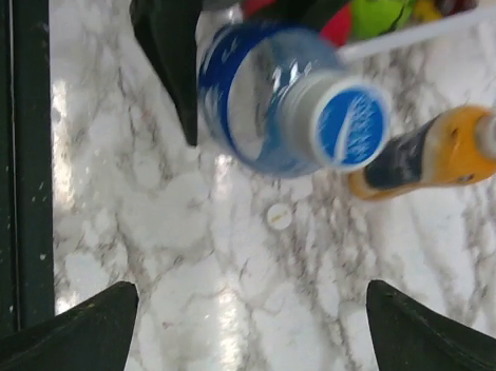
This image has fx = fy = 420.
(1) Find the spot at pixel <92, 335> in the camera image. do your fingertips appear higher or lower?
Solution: Higher
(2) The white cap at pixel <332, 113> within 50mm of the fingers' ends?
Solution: No
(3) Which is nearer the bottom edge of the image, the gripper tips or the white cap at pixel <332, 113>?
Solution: The gripper tips
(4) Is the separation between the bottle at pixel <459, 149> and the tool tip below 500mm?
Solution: Yes
